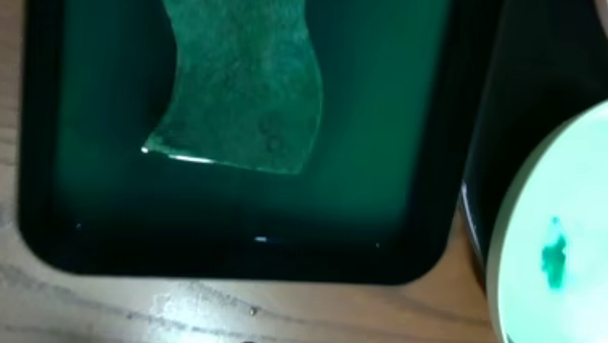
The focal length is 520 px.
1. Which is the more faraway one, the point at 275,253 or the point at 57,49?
The point at 275,253
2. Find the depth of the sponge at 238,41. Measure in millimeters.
Approx. 212mm
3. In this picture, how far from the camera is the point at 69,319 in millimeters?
Approx. 251mm
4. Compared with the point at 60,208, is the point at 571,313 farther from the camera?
Yes
